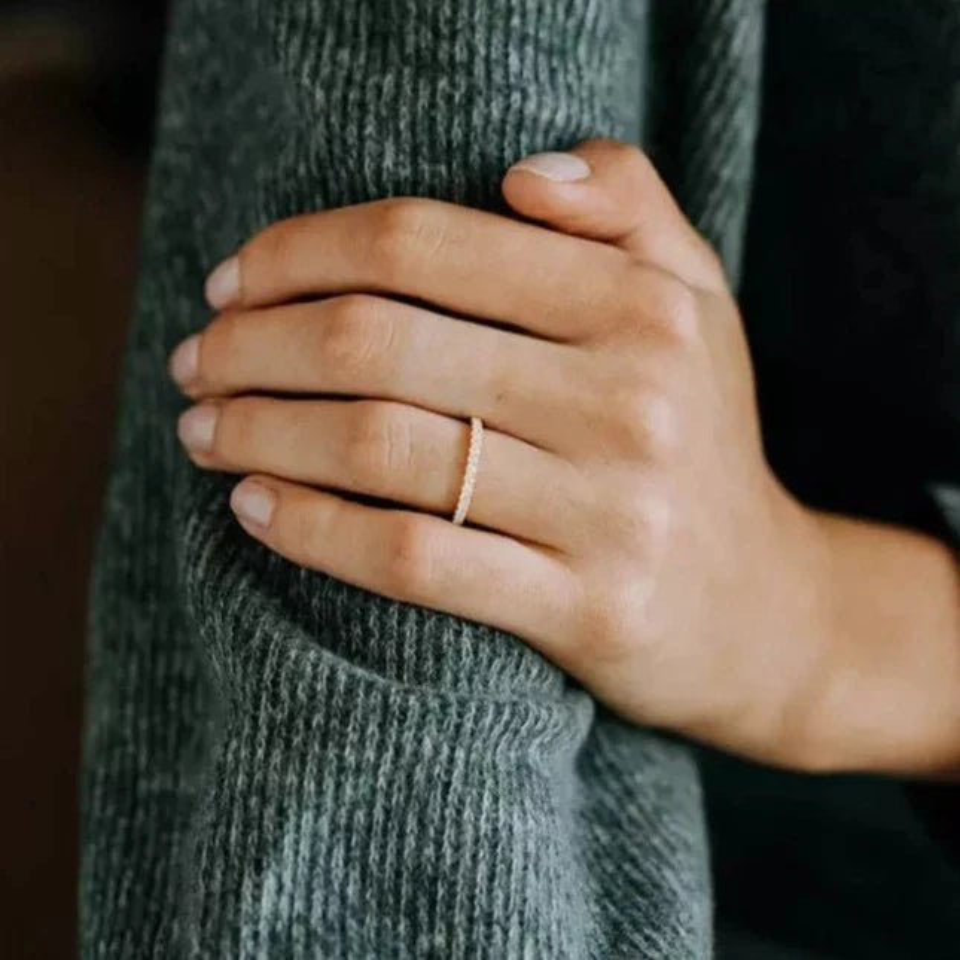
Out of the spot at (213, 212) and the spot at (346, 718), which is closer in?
the spot at (346, 718)

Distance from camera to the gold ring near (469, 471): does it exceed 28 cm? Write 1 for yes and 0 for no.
1

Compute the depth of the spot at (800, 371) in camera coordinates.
approx. 47.9 cm

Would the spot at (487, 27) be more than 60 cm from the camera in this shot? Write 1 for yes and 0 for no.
0

